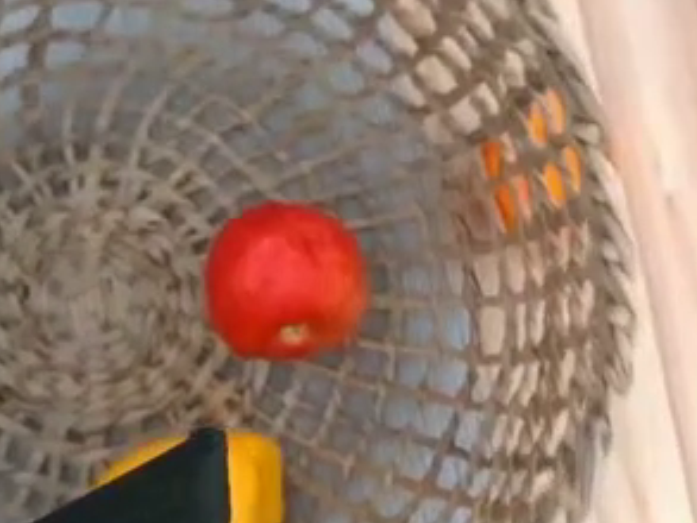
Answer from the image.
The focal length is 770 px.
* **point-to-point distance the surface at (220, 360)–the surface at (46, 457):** 10.0 cm
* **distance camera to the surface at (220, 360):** 40.5 cm
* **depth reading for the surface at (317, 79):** 39.8 cm
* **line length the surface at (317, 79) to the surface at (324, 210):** 6.5 cm
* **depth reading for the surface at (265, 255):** 35.4 cm
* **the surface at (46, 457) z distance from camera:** 40.2 cm
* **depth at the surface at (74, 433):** 40.3 cm
